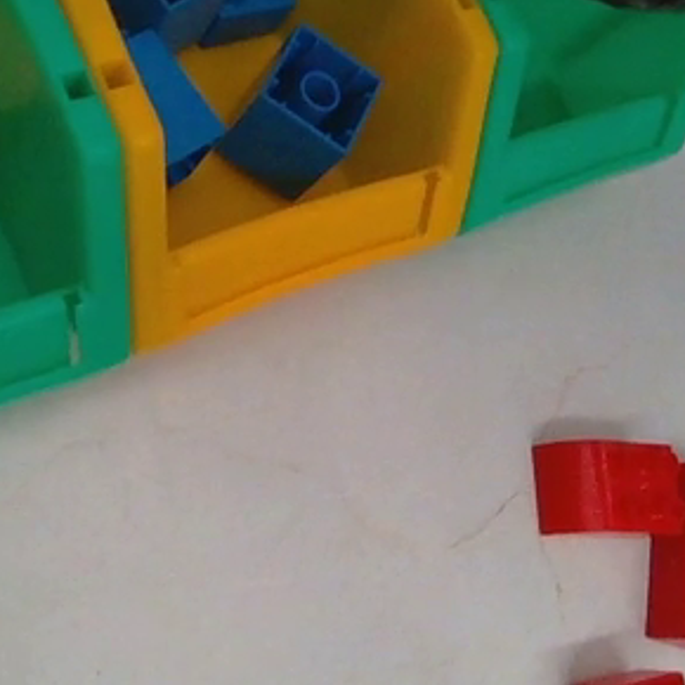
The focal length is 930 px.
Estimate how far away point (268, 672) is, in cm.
27.2
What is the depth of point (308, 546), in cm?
28.7
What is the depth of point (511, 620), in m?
0.31
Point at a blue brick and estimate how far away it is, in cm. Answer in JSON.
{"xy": [296, 131], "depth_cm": 27.3}
